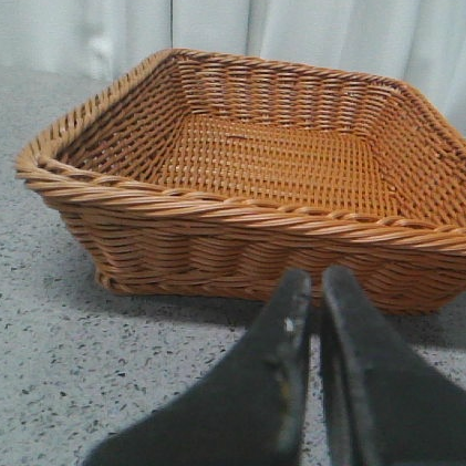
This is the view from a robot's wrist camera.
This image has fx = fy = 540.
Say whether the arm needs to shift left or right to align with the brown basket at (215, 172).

left

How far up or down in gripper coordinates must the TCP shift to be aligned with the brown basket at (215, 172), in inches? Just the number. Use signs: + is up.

-2.3

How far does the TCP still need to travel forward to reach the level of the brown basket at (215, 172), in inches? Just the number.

10.4

